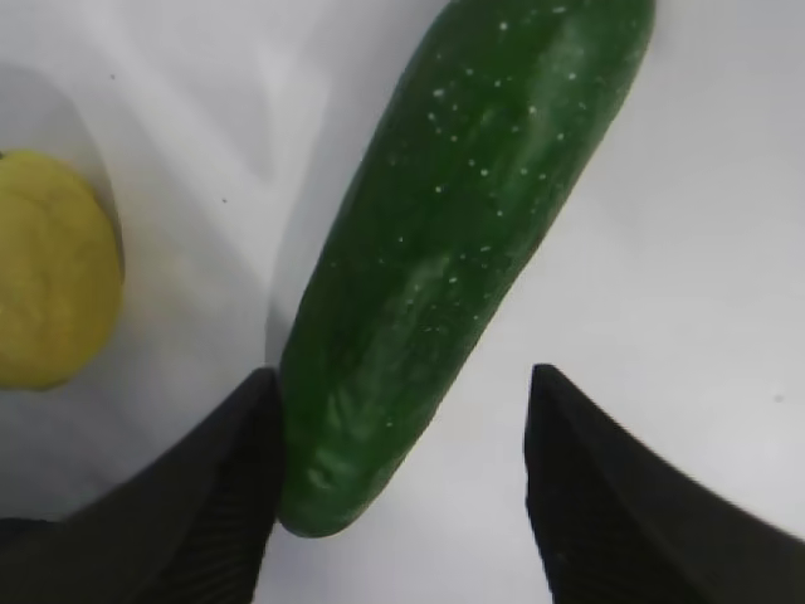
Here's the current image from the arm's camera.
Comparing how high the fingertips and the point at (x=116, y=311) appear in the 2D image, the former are lower.
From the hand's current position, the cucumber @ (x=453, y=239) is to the right.
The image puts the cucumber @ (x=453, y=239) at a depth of 5.0 inches.
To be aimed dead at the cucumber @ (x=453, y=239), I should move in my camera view up.
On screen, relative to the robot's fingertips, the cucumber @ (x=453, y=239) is higher.
